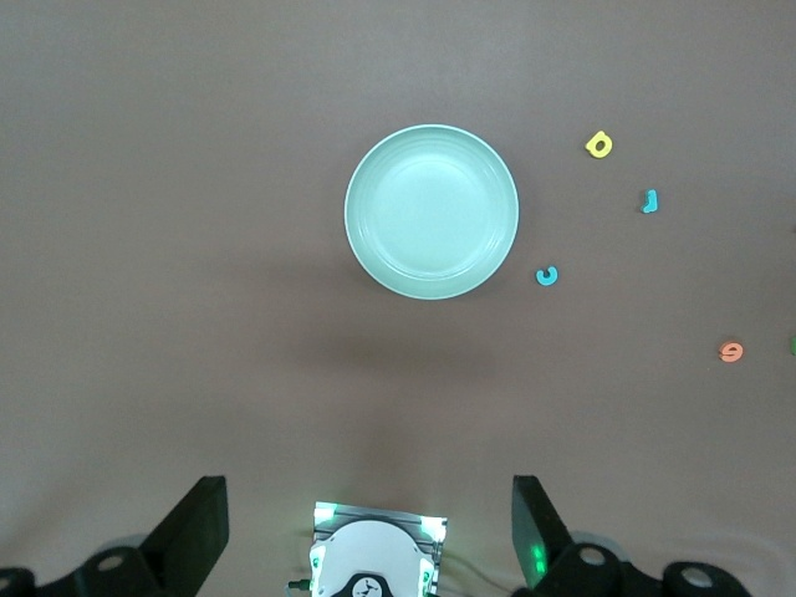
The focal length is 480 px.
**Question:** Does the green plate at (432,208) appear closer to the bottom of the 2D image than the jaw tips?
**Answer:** No.

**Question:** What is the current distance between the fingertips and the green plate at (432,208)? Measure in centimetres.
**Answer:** My estimate: 43.6cm.

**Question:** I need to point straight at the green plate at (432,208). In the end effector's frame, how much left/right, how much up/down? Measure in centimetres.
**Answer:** Go 4.5cm to the right and 13.8cm up.

